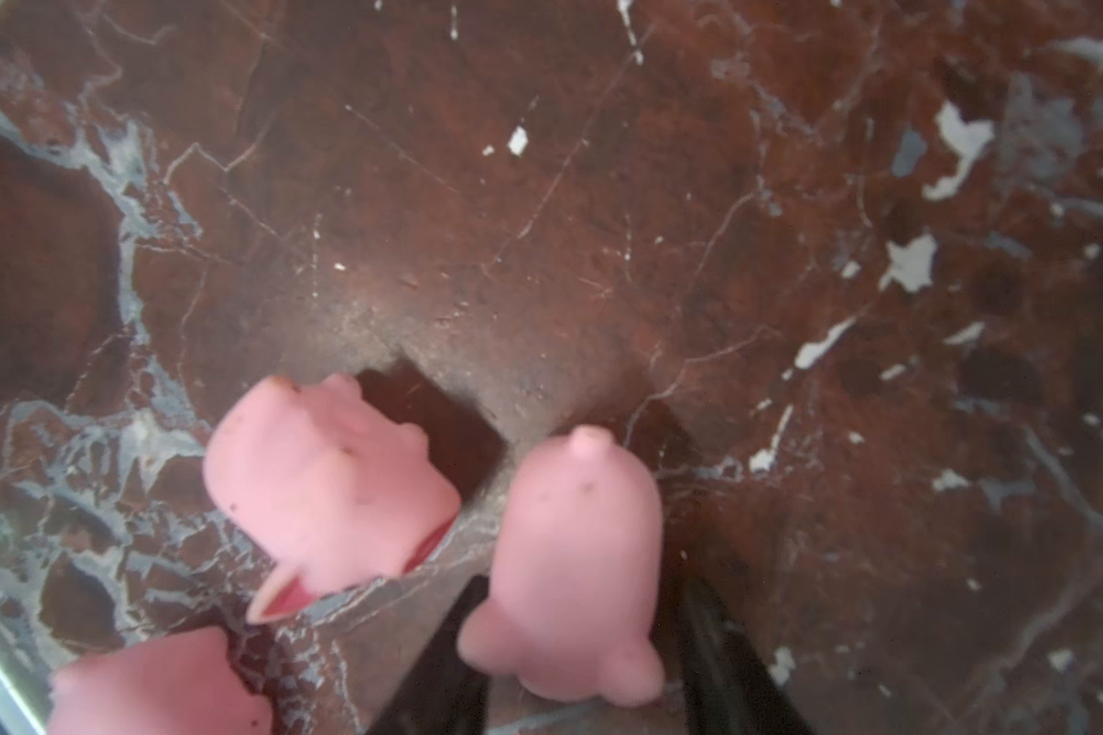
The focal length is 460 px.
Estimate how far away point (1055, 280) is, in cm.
8.7
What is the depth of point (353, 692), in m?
0.108
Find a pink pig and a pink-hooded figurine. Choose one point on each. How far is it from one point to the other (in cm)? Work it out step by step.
Pink pig: at (558, 628), depth ≈ 7.6 cm
Pink-hooded figurine: at (164, 690), depth ≈ 9.5 cm
Difference in the image plane ≈ 8.6 cm
Depth difference = 9.5 − 7.6 = 1.9 cm
Total distance = √(difference in the image plane² + depth difference²) = √(8.6² + 1.9²) = 8.8 cm
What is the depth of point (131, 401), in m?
0.114
